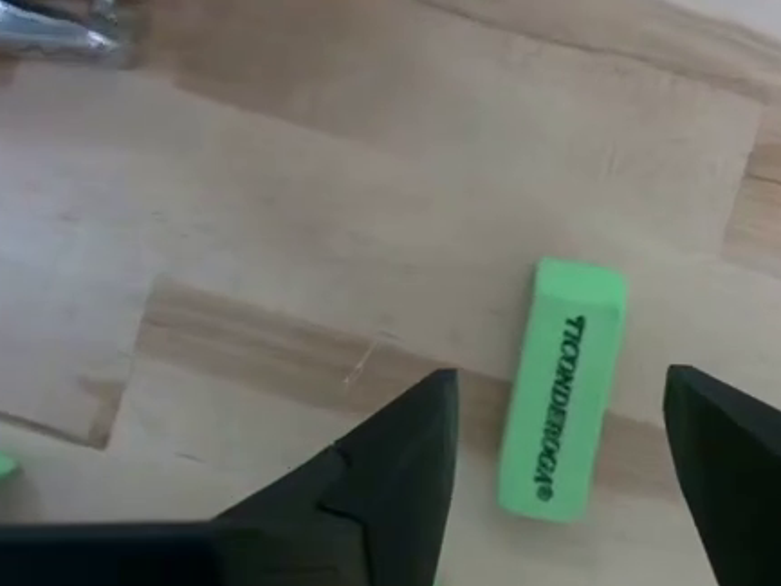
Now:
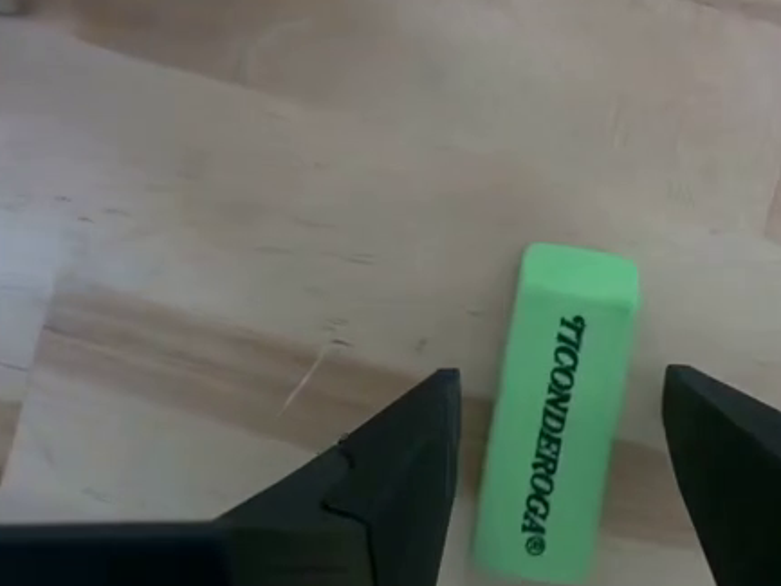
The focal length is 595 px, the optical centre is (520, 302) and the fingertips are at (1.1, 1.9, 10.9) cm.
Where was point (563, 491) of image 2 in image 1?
[567, 450]
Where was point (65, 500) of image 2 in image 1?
[160, 462]
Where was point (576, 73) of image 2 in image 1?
[577, 125]
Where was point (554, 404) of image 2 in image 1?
[561, 384]
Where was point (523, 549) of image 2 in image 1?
[535, 495]
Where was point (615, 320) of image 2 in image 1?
[609, 320]
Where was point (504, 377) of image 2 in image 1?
[521, 363]
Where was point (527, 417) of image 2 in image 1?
[539, 394]
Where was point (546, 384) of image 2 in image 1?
[554, 369]
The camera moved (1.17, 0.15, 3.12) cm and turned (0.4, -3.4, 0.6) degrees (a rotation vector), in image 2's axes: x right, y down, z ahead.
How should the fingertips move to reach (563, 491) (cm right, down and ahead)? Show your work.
In image 1: (567, 450)
Lens distortion: small
With the camera's turn undone = (567, 450) rotated by (-0.4, 3.4, -0.6) degrees = (604, 455)
Parallax in x = 604 - 563 = 41 px
Pixels from centre = 604 - 520 = 84 px
Depth = (focal length · move right - pixels from centre · move ahead) / parallax = (595 · 1.17 - 84 · 3.12) / 41 = (696.15 - 262.08) / 41 = 434.07 / 41 = 10.6 cm
Right of the camera = (x - centre x) · depth / focal length = (563 - 520) · 10.6 / 595 = 0.8 cm
Down from the camera = (y - centre y) · depth / focal length = (491 - 302) · 10.6 / 595 = 3.4 cm
From the fingertips = (right, down, depth) - fingertips = (0.8, 3.4, 10.6) - (1.1, 1.9, 10.9) = (-0.3, 1.5, -0.3) cm
Between the fingers? maybe
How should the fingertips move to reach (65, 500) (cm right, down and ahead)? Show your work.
In image 1: (160, 462)
Lens distortion: small
With the camera's turn undone = (160, 462) rotated by (-0.4, 3.4, -0.6) degrees = (208, 465)
Parallax in x = 208 - 65 = 143 px
Pixels from centre = 208 - 520 = -312 px
Depth = (focal length · move right - pixels from centre · move ahead) / parallax = (595 · 1.17 - (-312) · 3.12) / 143 = (696.15 - (-973.44)) / 143 = 1669.59 / 143 = 11.7 cm
Right of the camera ≈ -9.1 cm
Down from the camera ≈ 4.0 cm
From the fingertips = (right, down, depth) - fingertips = (-9.1, 4.0, 11.7) - (1.1, 1.9, 10.9) = (-10.2, 2.1, 0.8) cm
Between the fingers? no
